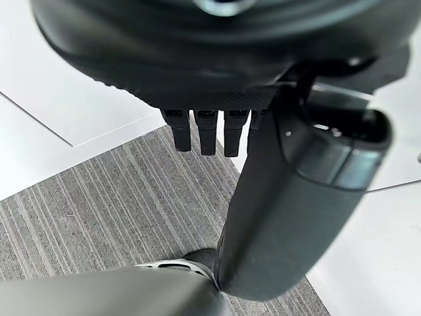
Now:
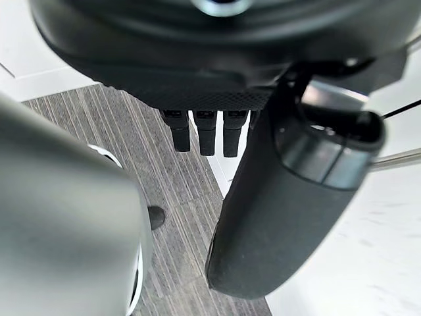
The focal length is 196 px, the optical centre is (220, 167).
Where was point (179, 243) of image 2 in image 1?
hidden
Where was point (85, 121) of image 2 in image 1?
[134, 172]
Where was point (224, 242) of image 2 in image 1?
on the gripper
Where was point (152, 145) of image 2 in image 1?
[197, 184]
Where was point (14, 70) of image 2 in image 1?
[73, 141]
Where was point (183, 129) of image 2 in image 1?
on the gripper
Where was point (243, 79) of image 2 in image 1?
on the gripper
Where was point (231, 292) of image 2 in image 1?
on the gripper
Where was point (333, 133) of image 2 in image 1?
on the gripper
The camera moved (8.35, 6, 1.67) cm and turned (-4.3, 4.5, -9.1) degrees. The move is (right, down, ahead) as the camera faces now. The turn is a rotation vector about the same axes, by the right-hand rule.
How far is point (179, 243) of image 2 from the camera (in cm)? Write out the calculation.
In image 1: hidden, so can't triangulate
Depth by eye ≈ 59.2 cm
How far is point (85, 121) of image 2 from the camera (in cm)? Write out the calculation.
In image 1: (134, 172)
Lens distortion: small
Without the rotation = (134, 172) rotated by (4.3, -4.5, 9.1) degrees = (116, 142)
Parallax in x = 116 - 85 = 31 px
Pixels from centre = 116 - 220 = -104 px
Depth = (focal length · move right - pixels from centre · move ahead) / parallax = (196 · 8.35 - (-104) · 1.67) / 31 = (1636.6 - (-173.68)) / 31 = 1810.28 / 31 = 58.4 cm
